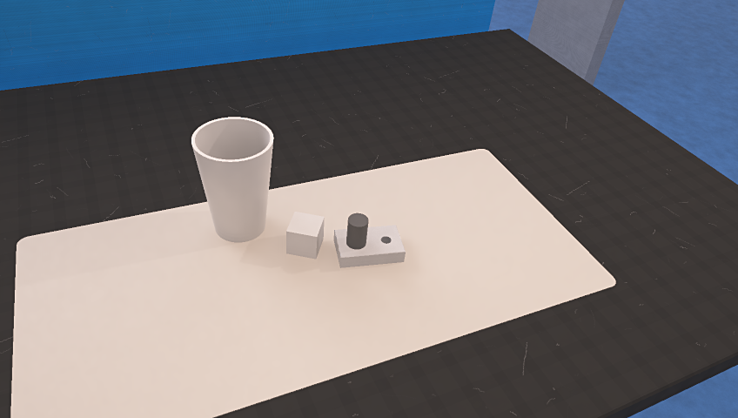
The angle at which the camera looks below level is 40 deg.
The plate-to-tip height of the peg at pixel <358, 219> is 1.2 inches.
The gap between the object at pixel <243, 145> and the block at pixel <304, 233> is 1.1 inches.
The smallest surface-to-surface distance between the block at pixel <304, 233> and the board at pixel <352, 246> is 0.4 inches.
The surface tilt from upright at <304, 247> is 0 deg.
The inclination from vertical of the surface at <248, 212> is 6 deg.
